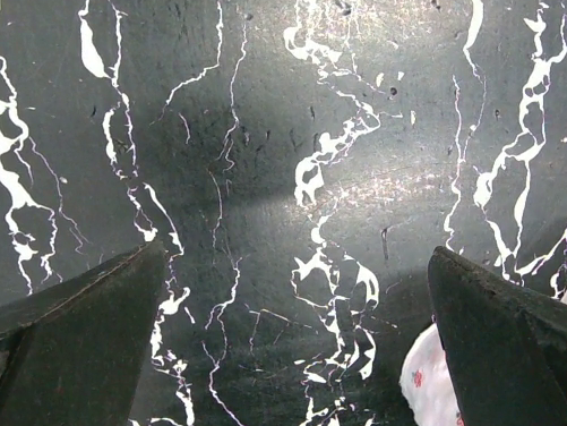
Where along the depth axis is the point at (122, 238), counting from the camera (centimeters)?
Around 24.2 centimeters
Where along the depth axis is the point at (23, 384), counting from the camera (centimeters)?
Around 7.8 centimeters
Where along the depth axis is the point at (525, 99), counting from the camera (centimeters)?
Around 24.6 centimeters
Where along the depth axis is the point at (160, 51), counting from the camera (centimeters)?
Around 21.7 centimeters
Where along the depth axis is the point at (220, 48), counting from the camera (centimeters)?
Around 22.0 centimeters
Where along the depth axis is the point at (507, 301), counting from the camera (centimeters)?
Around 9.3 centimeters
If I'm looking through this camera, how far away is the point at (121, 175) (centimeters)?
Around 23.2 centimeters
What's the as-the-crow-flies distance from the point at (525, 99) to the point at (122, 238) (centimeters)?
Around 23.9 centimeters
